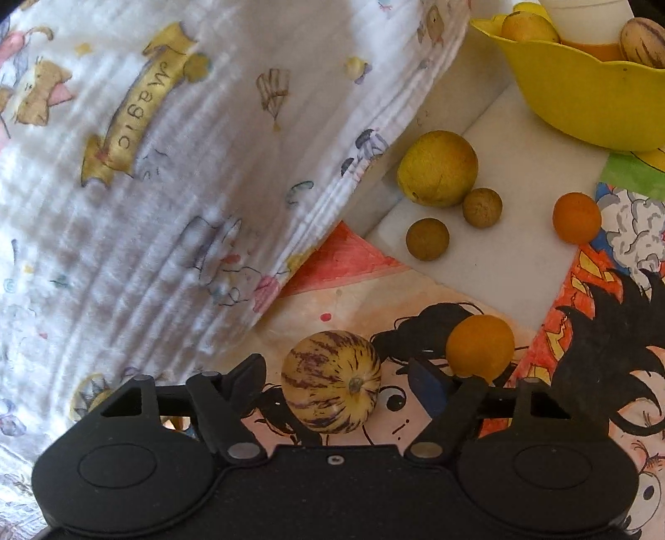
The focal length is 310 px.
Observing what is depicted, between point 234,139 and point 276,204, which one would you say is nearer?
point 234,139

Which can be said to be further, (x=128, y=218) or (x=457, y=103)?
(x=457, y=103)

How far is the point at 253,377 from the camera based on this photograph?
0.11 meters

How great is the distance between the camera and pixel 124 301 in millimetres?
114

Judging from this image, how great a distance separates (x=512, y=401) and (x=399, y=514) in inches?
2.18

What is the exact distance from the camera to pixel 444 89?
208mm

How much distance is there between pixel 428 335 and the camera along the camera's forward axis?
0.17 m

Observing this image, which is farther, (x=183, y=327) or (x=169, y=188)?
(x=183, y=327)

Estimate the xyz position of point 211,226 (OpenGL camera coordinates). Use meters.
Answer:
(-0.055, 0.027, -0.128)

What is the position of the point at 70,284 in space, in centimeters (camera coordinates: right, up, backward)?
(-11.2, 0.1, -9.4)

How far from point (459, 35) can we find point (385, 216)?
161 millimetres

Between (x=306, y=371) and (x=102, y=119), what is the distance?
12.9 centimetres

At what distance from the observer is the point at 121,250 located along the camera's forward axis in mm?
106

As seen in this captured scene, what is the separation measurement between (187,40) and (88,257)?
0.10 meters

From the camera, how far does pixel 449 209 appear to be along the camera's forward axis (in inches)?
8.15

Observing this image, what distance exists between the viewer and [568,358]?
0.396ft

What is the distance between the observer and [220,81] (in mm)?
99

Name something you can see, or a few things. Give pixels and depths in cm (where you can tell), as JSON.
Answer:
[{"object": "white printed cloth", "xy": [166, 166], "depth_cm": 10.3}, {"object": "yellow-green fruit", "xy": [437, 175], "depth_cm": 18.2}, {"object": "yellow bowl", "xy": [582, 96]}, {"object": "white board", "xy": [499, 270], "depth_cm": 16.7}, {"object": "orange fruit", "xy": [577, 218], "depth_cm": 13.8}, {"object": "striped melon", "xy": [333, 382], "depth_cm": 11.8}]
